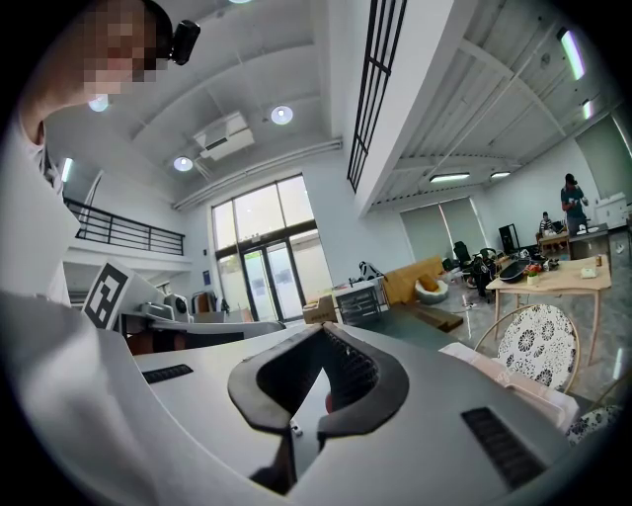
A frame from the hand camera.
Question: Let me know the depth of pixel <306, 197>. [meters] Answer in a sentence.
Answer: Seen from the camera, pixel <306, 197> lies at a depth of 4.24 m.

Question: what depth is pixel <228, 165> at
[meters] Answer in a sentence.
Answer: In this image, the depth of pixel <228, 165> is roughly 4.00 m.

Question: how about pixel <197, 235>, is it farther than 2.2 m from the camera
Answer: Yes

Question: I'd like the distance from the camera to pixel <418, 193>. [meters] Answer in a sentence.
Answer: Pixel <418, 193> appears at a camera distance of 3.66 m.

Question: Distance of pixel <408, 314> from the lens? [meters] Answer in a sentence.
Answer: Pixel <408, 314> has a depth from the camera of 2.41 m.

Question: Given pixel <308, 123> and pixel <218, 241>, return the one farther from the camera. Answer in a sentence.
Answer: Of the two, pixel <308, 123> and pixel <218, 241>, the farther is pixel <218, 241>.

